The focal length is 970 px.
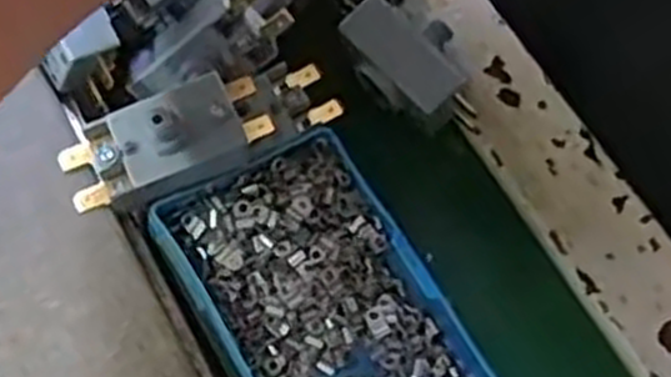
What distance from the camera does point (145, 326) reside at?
28.8 centimetres

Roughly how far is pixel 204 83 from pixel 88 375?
0.099 meters

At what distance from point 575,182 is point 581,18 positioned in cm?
6.0

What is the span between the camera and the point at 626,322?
1.095 feet

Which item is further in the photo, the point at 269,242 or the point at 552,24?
the point at 552,24

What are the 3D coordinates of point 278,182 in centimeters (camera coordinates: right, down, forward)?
(-2.0, -0.2, 32.5)

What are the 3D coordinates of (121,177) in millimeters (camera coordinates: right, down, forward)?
(-69, -3, 303)

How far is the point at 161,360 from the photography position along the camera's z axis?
285 mm

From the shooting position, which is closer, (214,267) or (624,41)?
(214,267)

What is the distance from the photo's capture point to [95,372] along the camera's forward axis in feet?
0.916

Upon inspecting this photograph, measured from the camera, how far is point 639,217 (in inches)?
13.79

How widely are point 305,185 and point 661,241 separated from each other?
12.2cm

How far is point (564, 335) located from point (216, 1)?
6.45 inches

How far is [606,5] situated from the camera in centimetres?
36.2

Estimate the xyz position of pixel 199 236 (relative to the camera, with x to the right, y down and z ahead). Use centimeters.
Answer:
(-4.5, 1.6, 31.5)

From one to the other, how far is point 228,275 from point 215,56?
0.074 m

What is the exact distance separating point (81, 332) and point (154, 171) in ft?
0.178

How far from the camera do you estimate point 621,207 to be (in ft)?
1.153

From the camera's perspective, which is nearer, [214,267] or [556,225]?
[214,267]

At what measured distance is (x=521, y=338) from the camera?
0.341m

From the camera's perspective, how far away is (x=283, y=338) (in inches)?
12.31
